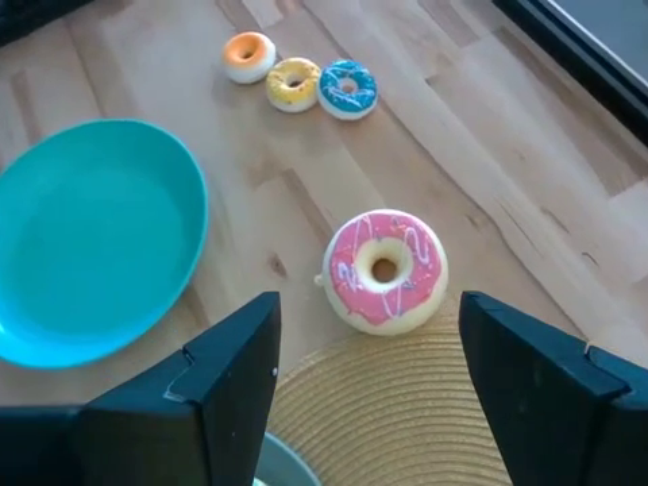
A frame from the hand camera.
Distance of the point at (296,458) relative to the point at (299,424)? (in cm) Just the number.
2.7
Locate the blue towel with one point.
not found
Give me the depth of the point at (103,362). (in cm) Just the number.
31.7
